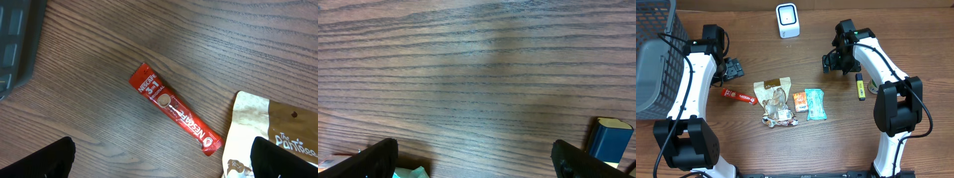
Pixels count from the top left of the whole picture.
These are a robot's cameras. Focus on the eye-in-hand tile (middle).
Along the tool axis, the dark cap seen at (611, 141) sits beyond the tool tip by 1.0 inches.
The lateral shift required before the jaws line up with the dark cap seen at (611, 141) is 4.2 inches right.
